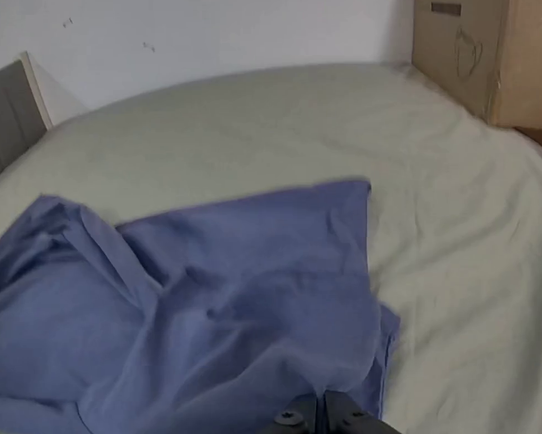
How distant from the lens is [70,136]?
0.950 meters

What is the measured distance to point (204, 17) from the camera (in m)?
0.991

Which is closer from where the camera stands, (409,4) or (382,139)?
(382,139)

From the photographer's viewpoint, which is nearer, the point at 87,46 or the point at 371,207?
the point at 371,207

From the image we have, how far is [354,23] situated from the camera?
95.6 cm

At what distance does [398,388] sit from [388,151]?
40.2 centimetres

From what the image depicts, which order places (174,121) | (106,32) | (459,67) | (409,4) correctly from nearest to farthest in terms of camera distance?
(459,67), (174,121), (409,4), (106,32)

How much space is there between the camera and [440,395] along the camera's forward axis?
0.203m

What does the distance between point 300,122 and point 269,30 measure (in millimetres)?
592

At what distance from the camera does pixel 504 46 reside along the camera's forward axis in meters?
0.413

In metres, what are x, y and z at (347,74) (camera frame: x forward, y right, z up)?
(0.937, 0.225, 0.461)

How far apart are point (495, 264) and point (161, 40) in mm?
1234

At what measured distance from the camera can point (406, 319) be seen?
267 millimetres

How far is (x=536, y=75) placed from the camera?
16.53 inches

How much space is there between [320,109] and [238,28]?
22.78 inches

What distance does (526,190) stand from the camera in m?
0.388

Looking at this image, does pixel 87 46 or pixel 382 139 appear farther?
pixel 87 46

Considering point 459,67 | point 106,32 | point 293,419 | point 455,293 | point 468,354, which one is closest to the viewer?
point 293,419

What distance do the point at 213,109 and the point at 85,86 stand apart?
800 mm

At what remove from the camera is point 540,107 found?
453mm

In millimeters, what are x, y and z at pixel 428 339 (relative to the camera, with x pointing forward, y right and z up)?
(246, 140, -109)

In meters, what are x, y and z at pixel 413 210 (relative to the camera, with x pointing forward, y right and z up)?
(0.387, 0.183, 0.012)

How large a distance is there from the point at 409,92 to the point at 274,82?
396mm
